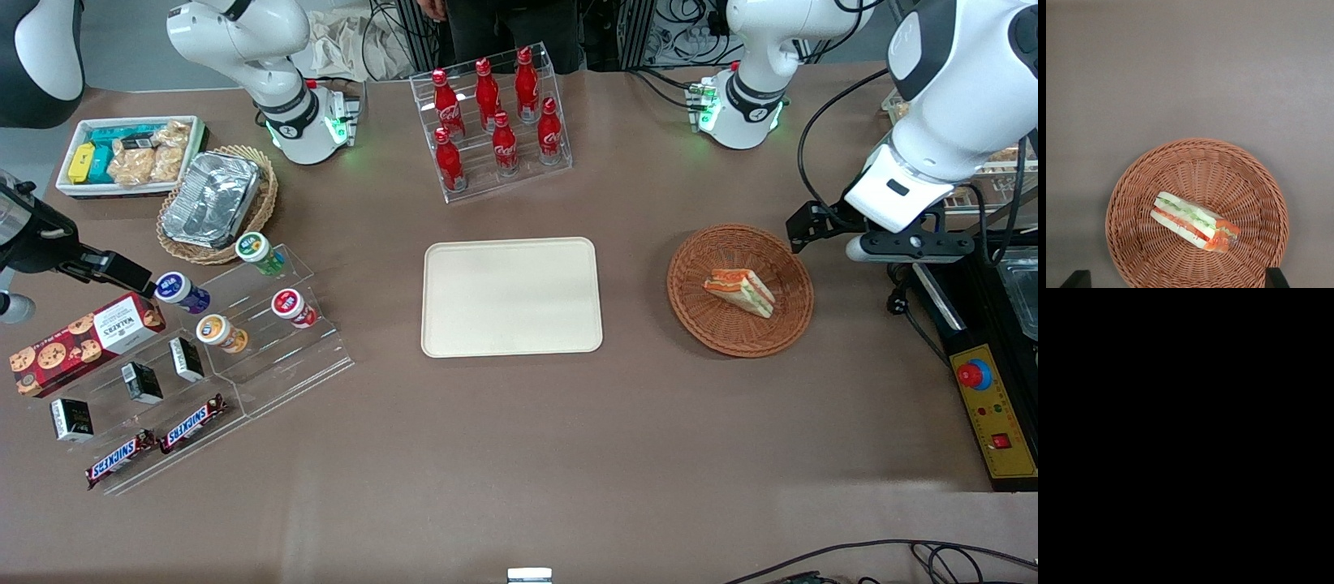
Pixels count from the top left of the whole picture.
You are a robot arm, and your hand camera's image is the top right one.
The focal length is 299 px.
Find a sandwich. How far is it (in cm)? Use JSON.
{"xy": [1195, 221], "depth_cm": 42.5}
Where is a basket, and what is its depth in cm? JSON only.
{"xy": [1146, 260], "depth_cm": 52.1}
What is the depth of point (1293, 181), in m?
0.529
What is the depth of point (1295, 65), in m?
0.504
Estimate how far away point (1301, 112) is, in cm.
51.4
